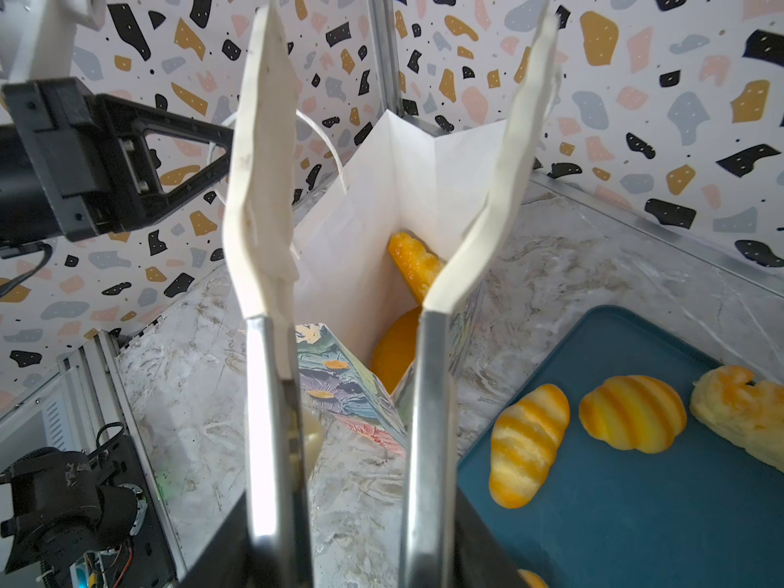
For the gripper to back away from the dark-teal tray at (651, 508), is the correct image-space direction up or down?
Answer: up
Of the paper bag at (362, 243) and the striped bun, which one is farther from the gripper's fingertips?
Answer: the striped bun
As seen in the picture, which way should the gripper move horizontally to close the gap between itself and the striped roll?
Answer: right
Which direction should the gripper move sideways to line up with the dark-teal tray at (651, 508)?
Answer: right
